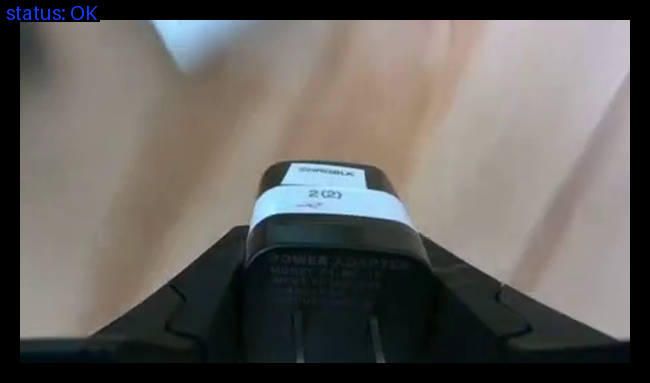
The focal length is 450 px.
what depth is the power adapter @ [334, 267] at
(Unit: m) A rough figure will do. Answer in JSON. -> {"result_m": 0.07}
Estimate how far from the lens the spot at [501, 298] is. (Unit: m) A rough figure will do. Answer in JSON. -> {"result_m": 0.07}
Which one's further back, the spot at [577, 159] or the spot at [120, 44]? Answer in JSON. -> {"result": "spot at [577, 159]"}
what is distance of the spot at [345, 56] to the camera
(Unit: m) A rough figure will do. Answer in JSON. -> {"result_m": 0.16}
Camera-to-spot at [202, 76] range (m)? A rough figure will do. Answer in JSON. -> {"result_m": 0.15}
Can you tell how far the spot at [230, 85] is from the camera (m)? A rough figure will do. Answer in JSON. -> {"result_m": 0.15}
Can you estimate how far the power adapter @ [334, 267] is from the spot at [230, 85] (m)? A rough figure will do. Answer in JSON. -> {"result_m": 0.10}
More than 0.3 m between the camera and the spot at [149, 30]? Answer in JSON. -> {"result": false}
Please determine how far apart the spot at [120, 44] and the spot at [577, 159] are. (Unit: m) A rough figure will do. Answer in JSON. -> {"result_m": 0.17}
